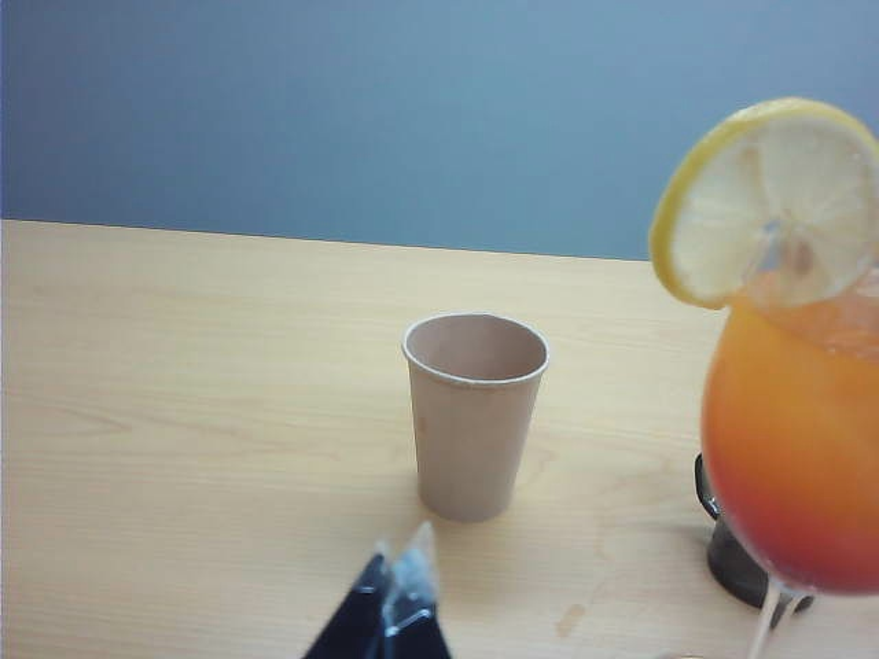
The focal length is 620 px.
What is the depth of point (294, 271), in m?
0.640
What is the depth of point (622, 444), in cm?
39.8
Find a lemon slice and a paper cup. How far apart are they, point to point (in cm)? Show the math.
Lemon slice: at (773, 192), depth ≈ 15.1 cm
Paper cup: at (477, 364), depth ≈ 35.0 cm
Gap across the image ≈ 8.2 cm
Depth gap = 35.0 − 15.1 = 19.9 cm
Distance = √(gap across the image² + depth gap²) = √(8.2² + 19.9²) = 21.5 cm
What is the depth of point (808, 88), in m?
0.619
